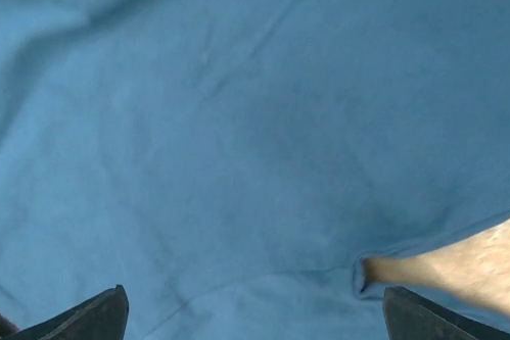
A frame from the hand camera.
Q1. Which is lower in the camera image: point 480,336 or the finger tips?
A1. In the camera image, point 480,336 appears lower than the finger tips.

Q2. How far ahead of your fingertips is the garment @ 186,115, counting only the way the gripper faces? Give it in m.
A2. 0.089 m from the fingertips.

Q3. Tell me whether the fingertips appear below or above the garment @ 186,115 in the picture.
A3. In the picture, the fingertips are below the garment @ 186,115.

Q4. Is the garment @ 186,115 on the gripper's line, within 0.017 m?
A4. no

